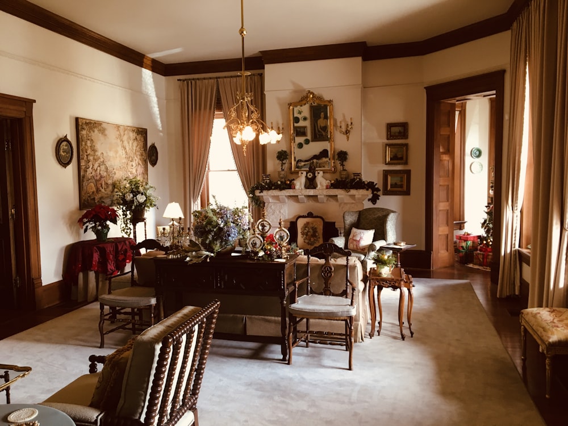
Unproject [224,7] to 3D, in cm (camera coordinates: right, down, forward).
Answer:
(-82, -279, 616)

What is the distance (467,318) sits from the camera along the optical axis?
5281mm

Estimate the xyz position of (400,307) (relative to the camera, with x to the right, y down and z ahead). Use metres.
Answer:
(1.20, 0.98, 4.68)

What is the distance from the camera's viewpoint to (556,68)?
4180 mm

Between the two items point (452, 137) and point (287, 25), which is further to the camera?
point (452, 137)

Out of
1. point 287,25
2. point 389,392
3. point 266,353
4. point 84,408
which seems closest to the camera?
point 84,408

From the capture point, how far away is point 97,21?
21.4 feet

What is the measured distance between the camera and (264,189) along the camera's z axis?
8.30 meters

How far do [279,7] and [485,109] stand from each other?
5.88 m

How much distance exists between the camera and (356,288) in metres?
4.46

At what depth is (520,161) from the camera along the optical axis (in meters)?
5.80

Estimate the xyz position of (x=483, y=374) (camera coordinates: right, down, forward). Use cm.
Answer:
(168, 136, 380)

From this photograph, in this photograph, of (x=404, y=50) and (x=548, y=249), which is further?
(x=404, y=50)

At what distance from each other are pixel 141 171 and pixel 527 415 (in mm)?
6949

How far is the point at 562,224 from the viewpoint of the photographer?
157 inches

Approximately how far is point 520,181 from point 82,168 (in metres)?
6.10

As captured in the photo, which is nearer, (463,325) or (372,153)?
(463,325)

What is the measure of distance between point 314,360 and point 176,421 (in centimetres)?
205

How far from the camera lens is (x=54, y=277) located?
6180 millimetres

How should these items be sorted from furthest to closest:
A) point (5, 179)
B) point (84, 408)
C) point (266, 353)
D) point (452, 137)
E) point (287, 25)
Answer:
1. point (452, 137)
2. point (287, 25)
3. point (5, 179)
4. point (266, 353)
5. point (84, 408)

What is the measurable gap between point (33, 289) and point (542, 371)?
5768 millimetres

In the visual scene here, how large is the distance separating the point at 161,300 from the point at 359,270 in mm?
2028

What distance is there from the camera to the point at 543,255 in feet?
14.1
